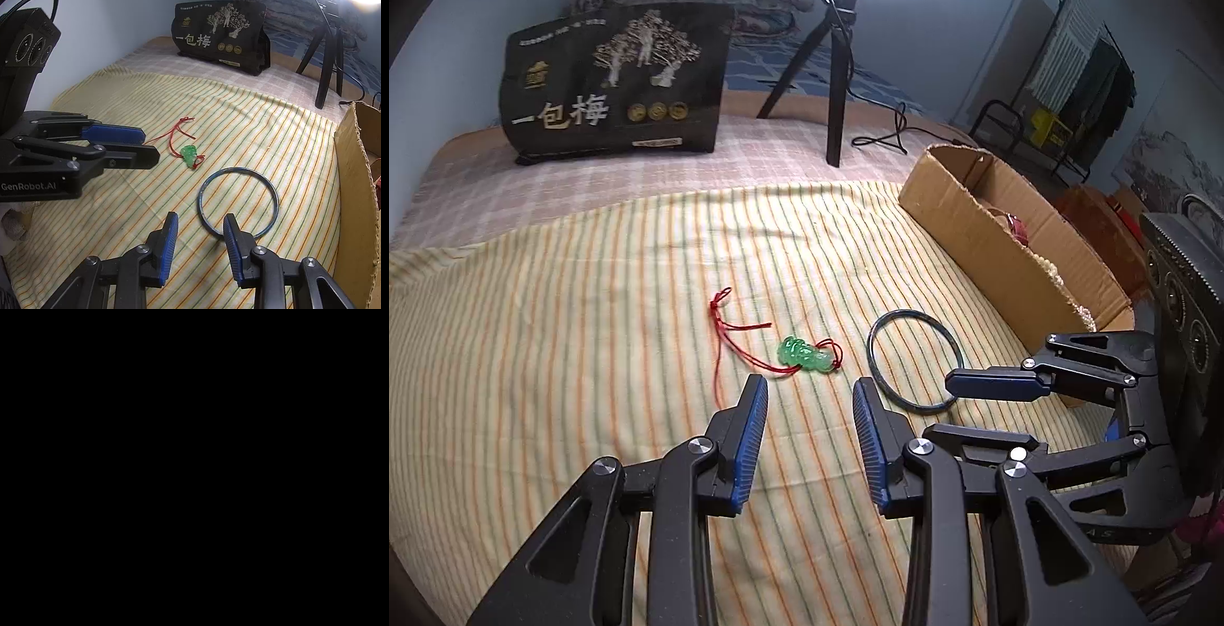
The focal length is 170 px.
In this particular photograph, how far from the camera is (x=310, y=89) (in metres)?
0.255

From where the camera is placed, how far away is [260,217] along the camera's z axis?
13.0 cm

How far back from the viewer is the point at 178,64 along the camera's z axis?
1.141 feet

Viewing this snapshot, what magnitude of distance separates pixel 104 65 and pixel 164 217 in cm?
51.5

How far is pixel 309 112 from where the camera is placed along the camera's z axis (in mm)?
198

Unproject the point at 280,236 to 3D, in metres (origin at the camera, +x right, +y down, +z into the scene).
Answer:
(0.073, 0.066, 0.117)

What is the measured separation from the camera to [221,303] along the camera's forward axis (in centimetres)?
9.1

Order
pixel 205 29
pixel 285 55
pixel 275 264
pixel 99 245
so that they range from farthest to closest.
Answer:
pixel 285 55
pixel 205 29
pixel 99 245
pixel 275 264

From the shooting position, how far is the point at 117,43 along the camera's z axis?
1.422 feet

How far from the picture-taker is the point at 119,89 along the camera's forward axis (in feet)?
1.013

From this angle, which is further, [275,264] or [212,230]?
[212,230]

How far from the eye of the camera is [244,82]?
0.273 metres

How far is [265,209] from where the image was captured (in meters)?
0.134

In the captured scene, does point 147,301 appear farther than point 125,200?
No

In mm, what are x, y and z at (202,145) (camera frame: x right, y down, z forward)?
(13, -10, 190)

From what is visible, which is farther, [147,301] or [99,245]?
[99,245]

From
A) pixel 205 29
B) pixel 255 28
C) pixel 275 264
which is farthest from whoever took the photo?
pixel 205 29

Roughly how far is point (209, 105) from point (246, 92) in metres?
0.065

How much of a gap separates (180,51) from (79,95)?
0.927 feet

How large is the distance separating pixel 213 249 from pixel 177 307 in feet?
0.188

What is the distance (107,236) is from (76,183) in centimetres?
9.4

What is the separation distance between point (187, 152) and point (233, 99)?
11.4 centimetres

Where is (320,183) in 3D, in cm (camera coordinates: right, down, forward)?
(13.1, 2.7, 13.8)
